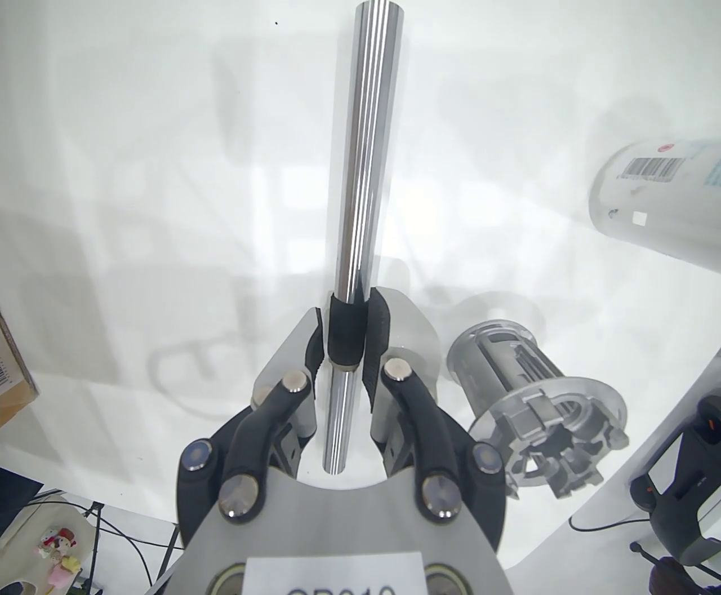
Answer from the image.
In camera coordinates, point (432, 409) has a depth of 7.5 centimetres.
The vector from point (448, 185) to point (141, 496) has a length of 35.3 centimetres.
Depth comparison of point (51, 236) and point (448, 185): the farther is point (51, 236).
